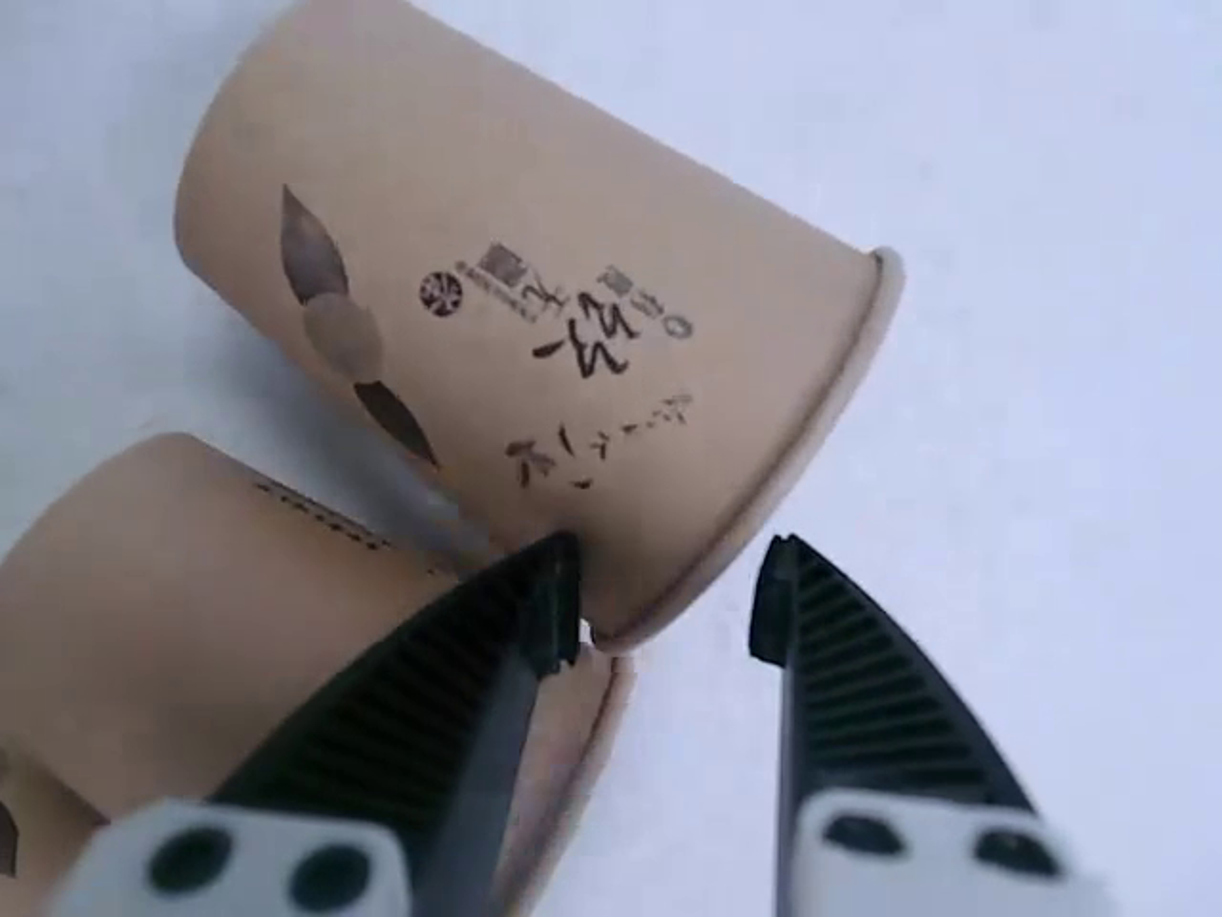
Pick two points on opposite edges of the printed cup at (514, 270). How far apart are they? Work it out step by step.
Real size: about 9.8 cm
Edges: (242, 61), (791, 484)
Size in pixels = sqrt((791 - 242)^2 + (484 - 61)^2) = 693 px
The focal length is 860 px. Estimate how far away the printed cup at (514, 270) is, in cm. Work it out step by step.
Depth = focal length * real size / size in pixels = 860 * 9.8 / 693 = 12.2 cm
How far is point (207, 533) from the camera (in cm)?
12.8
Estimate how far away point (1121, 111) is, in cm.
15.7
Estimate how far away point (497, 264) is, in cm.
11.7
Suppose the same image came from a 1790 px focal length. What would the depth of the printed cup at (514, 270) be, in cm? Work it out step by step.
Depth = focal length * real size / size in pixels = 1790 * 9.8 / 693 = 25.3 cm
